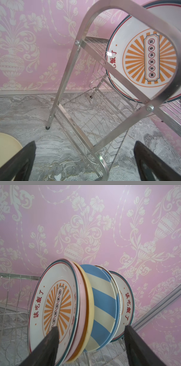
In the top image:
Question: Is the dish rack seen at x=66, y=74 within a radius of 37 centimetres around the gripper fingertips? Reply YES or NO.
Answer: YES

